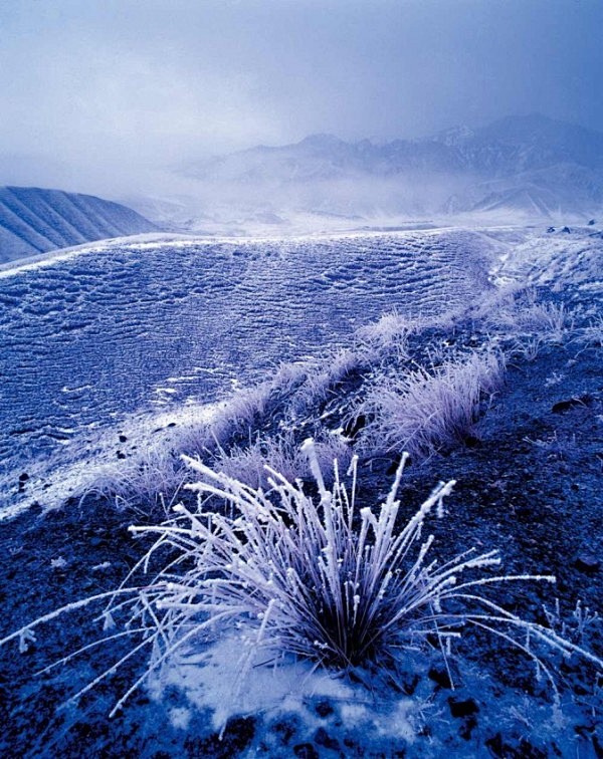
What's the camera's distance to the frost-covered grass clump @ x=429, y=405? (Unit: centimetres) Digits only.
228.2
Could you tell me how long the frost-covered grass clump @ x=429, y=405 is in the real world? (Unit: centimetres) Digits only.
70.0
